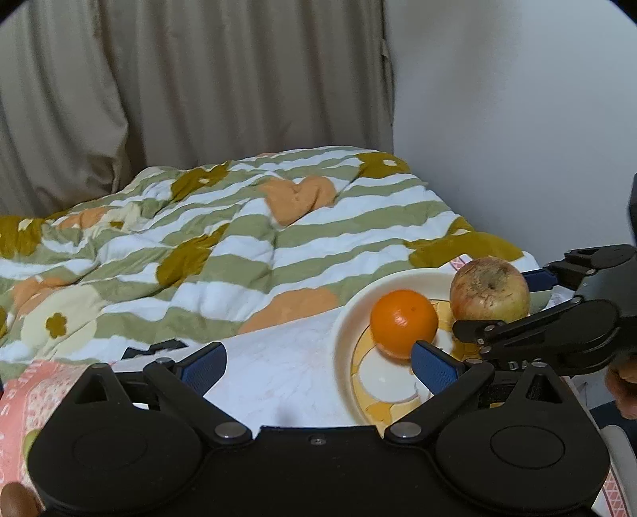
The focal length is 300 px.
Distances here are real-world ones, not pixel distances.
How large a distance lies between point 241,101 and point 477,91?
2.922ft

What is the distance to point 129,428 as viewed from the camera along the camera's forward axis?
53 mm

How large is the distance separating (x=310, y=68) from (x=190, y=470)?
1325mm

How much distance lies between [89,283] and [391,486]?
76.8 cm

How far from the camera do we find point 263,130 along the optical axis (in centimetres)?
114.6

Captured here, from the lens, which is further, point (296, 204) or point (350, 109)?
point (350, 109)

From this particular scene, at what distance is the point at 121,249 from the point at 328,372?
726 millimetres

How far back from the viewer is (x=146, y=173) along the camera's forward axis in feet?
3.322

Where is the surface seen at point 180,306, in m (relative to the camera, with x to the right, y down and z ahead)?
(-0.247, 0.052, 0.491)

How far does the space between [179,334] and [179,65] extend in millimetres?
1059

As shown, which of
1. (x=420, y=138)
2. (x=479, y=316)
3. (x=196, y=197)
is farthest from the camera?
(x=420, y=138)

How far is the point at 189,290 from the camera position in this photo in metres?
0.521

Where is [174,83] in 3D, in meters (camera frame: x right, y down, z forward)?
(-0.579, -0.779, 0.898)

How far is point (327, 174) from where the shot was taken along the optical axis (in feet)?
2.848

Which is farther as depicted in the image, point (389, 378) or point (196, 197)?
point (196, 197)

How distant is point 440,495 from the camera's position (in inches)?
1.59

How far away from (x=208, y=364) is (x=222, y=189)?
88.5 cm

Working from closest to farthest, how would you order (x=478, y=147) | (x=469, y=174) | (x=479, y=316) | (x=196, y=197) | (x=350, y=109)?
(x=479, y=316) < (x=478, y=147) < (x=469, y=174) < (x=196, y=197) < (x=350, y=109)

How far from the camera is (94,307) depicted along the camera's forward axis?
538 millimetres

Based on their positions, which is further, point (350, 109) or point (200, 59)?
point (350, 109)

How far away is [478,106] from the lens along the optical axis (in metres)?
0.657

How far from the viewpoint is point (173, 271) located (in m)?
0.605

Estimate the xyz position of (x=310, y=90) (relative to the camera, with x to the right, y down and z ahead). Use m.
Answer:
(-0.034, -0.796, 1.081)
